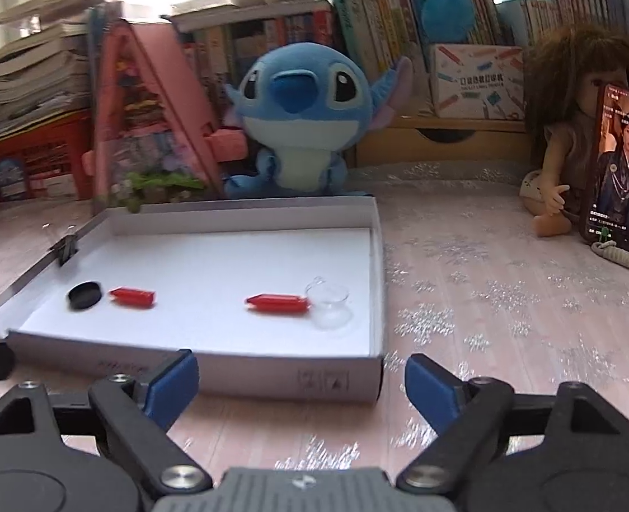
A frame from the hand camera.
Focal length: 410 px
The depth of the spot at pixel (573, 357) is 9.0 inches.
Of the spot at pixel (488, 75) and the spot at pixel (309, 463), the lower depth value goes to the spot at pixel (309, 463).
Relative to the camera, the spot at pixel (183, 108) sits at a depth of 17.0 inches.
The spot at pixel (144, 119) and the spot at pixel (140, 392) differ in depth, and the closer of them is the spot at pixel (140, 392).
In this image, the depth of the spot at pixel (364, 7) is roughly 19.3 inches.
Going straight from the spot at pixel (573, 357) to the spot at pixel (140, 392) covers 10.0 inches.
